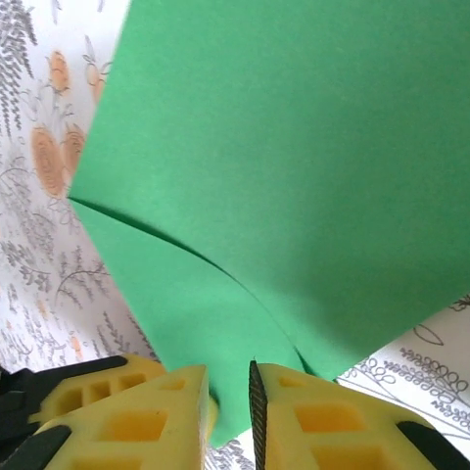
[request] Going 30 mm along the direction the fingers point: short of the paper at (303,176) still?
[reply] no
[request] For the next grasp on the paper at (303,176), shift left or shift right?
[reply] My answer: right.
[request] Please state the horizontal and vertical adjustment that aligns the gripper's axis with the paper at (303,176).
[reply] It's 17 mm to the right and 45 mm up in the gripper's frame.
